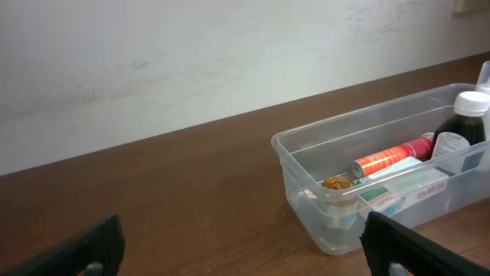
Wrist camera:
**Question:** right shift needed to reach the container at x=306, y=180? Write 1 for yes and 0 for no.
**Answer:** 1

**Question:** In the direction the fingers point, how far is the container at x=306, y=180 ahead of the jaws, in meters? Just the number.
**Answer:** 0.128

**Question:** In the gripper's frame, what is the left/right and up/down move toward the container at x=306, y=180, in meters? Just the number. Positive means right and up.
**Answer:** [0.060, -0.070]

